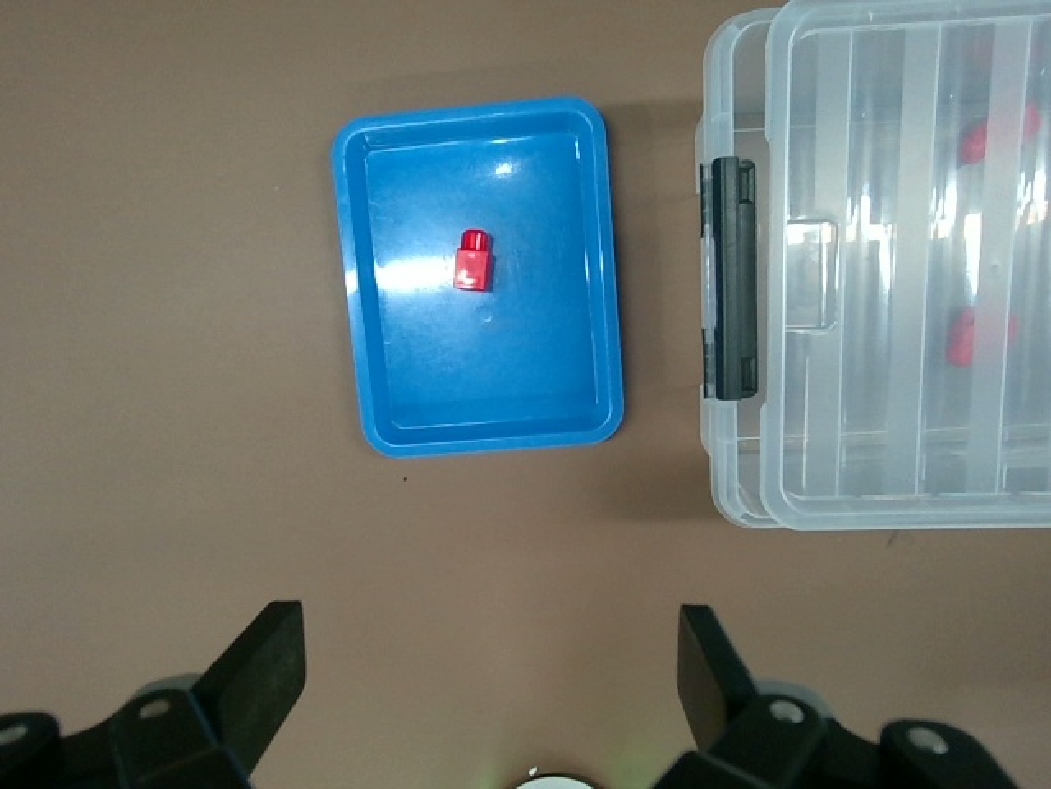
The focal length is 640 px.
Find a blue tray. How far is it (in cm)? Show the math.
Pixel: (559, 411)
Opposite edges: (466, 109), (494, 451)
Span in pixels = sqrt((494 - 466)^2 + (451 - 109)^2) = 343 px
Real span ≈ 33.1 cm
Depth = focal length * real span / span in pixels = 640 * 33.1 / 343 = 61.8 cm
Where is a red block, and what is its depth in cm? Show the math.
Pixel: (473, 260)
Opposite edges: (472, 229), (472, 290)
Span in pixels = 290 - 229 = 61 px
Real span ≈ 6.0 cm
Depth = focal length * real span / span in pixels = 640 * 6.0 / 61 = 63.0 cm
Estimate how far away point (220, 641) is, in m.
0.71
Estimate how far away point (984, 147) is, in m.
0.48
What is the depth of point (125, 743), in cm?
9.6
